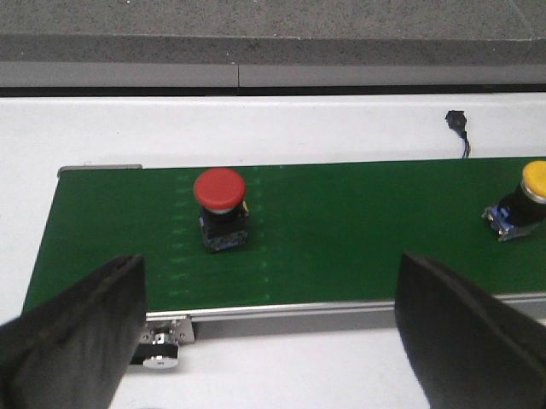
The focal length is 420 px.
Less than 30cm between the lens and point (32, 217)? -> no
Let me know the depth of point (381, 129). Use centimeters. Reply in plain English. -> In this image, the depth of point (381, 129) is roughly 55.2cm.
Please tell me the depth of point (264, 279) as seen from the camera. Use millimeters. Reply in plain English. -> From the viewpoint of this photo, point (264, 279) is 345mm away.
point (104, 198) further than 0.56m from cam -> no
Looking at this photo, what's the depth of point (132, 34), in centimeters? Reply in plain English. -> Point (132, 34) sits 49.2cm from the camera.
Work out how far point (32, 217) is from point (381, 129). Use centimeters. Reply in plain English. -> The direct distance between point (32, 217) and point (381, 129) works out to 42.5cm.
